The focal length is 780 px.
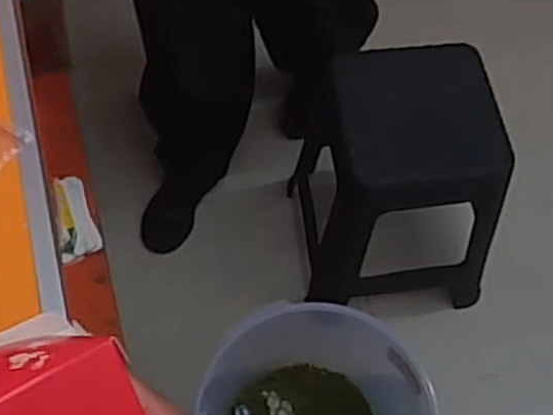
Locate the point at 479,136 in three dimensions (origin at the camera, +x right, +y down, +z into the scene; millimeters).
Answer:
(336, -116, 1263)

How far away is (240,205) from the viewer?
1.675m

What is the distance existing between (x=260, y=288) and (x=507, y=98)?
3.273 feet

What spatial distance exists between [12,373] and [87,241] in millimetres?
1108

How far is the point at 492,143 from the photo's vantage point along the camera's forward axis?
1.263 meters

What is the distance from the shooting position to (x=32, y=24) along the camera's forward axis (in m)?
1.475

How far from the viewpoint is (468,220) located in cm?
137.4

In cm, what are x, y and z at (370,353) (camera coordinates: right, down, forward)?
(10.7, 16.3, 87.5)

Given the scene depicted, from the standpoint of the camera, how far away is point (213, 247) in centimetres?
170.4

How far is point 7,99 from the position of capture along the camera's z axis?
78.5cm

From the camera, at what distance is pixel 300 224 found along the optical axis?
1.627 metres

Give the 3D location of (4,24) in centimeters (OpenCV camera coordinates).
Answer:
(-28.4, -19.3, 83.4)

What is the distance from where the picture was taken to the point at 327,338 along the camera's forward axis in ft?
3.078

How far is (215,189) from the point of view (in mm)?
1682
